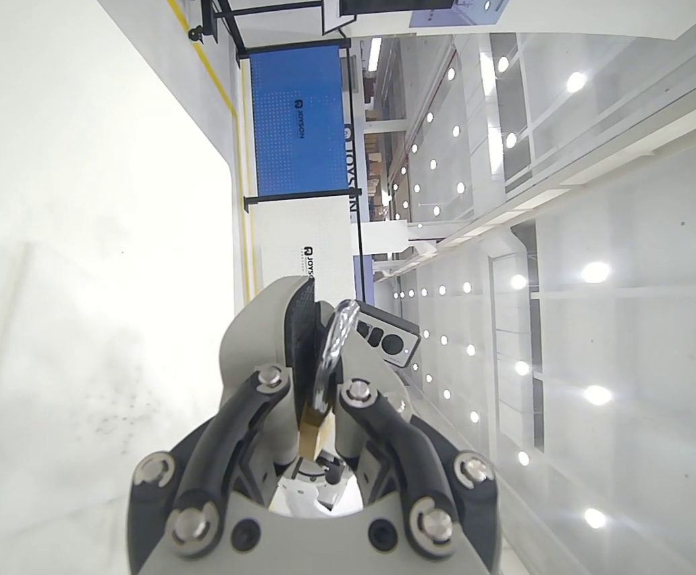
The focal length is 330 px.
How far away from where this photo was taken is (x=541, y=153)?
4.517m

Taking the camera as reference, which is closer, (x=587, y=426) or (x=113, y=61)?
(x=113, y=61)

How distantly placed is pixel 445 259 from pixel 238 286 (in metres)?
5.131

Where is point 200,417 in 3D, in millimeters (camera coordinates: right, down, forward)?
(-237, 207, 485)

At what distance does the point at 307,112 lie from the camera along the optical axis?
3.052m

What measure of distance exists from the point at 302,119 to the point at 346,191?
2.535ft

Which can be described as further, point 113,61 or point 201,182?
point 201,182

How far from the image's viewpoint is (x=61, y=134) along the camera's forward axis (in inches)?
9.60

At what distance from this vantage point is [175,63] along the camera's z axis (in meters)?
1.757

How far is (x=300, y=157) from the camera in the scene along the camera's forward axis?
304.6 cm

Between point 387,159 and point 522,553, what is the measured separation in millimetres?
7391

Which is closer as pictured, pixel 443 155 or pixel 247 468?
pixel 247 468

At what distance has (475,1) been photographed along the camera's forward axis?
2.666 m

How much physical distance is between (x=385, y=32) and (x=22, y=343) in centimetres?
357.9

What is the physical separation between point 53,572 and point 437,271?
7.229 m

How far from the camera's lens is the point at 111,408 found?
28.4cm

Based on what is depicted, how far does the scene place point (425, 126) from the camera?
21.475 feet

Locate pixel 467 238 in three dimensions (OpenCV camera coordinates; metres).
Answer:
(2.169, -0.877, 6.121)

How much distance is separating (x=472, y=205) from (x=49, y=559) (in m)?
6.227

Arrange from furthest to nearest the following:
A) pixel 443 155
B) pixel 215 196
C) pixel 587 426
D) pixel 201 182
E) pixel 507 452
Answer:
1. pixel 443 155
2. pixel 507 452
3. pixel 587 426
4. pixel 215 196
5. pixel 201 182

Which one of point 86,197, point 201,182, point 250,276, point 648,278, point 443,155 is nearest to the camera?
point 86,197

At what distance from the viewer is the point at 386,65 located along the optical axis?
6.264 metres

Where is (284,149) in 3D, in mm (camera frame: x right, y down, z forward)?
(-589, -1274, 3035)
